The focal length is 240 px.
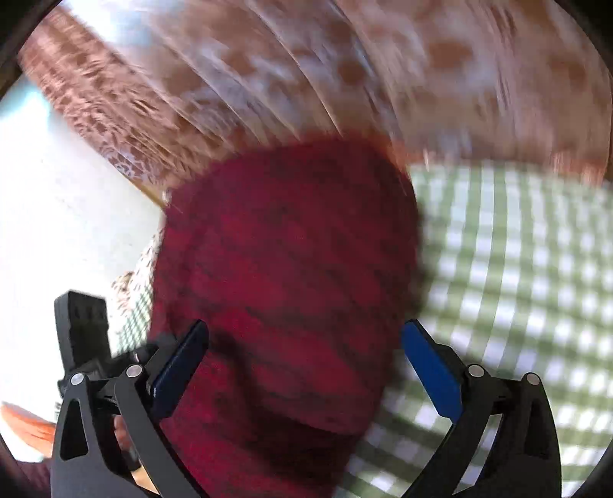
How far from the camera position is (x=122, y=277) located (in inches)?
29.55

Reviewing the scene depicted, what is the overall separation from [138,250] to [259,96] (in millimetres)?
1695

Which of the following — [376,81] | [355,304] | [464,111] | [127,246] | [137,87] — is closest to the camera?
[355,304]

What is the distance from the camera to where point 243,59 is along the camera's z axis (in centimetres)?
19.2

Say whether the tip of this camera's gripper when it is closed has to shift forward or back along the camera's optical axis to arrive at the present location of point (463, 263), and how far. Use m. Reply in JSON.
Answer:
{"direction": "forward", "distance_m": 0.047}

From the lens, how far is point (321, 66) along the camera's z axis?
193 millimetres

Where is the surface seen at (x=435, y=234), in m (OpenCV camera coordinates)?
(0.126, -0.020, 0.205)

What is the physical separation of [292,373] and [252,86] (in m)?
0.306

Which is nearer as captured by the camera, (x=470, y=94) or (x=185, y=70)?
(x=470, y=94)

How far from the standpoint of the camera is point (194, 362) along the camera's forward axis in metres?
0.089

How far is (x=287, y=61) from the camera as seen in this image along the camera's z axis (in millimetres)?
193

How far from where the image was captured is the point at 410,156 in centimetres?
28.3

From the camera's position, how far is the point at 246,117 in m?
0.306

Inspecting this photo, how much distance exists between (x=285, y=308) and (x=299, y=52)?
0.806 ft

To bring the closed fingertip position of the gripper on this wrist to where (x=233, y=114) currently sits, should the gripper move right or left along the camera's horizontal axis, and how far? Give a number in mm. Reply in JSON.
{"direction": "left", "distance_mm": 111}

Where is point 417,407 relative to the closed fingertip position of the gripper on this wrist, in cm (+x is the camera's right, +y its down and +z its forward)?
(8.2, 7.7, 0.7)

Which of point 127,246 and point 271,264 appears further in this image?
point 127,246

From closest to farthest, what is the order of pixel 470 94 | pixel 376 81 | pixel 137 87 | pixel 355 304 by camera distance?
1. pixel 355 304
2. pixel 470 94
3. pixel 376 81
4. pixel 137 87

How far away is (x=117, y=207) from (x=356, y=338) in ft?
6.248

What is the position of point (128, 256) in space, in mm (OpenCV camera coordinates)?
(-1310, 8, 1388)

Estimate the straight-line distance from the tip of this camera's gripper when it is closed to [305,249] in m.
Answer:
0.040

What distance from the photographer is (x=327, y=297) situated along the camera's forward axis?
0.121 meters

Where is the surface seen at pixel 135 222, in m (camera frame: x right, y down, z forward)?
(-1.280, -0.250, 1.432)

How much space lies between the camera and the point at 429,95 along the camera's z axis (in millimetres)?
175

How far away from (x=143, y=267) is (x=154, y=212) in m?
1.093

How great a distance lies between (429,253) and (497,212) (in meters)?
0.088

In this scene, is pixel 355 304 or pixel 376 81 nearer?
pixel 355 304
